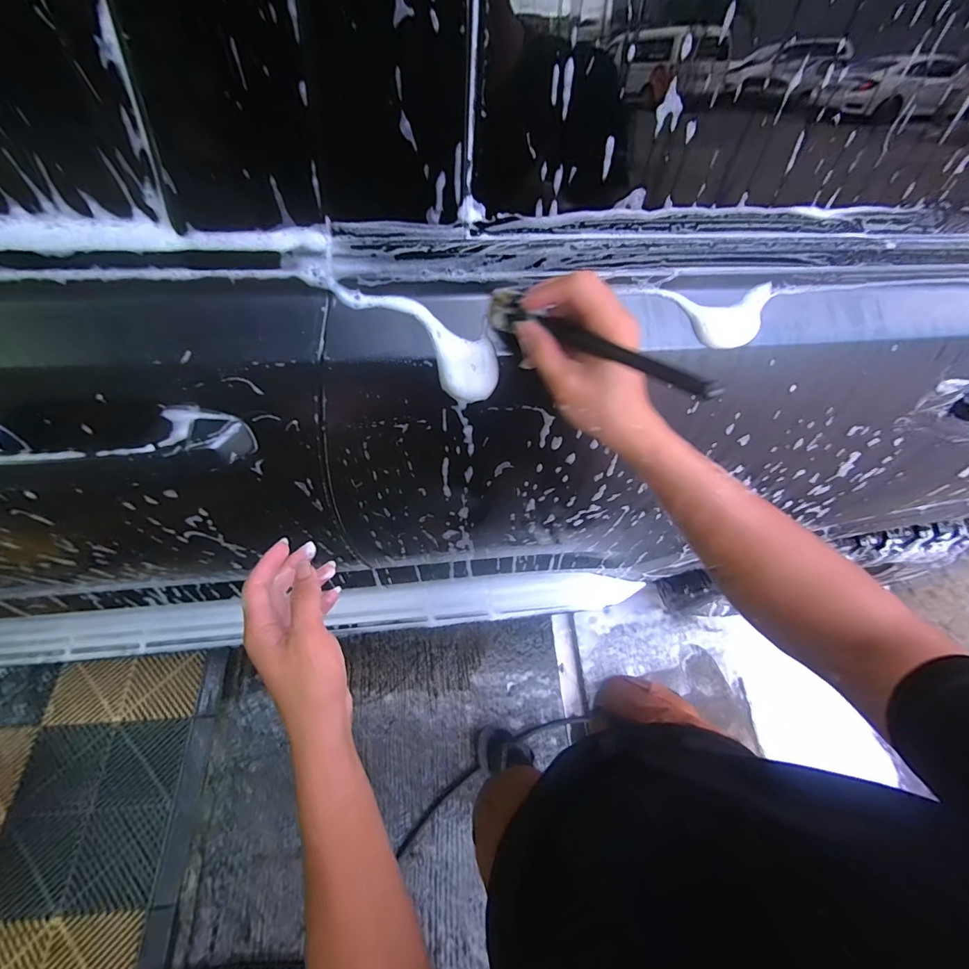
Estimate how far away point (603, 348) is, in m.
0.307
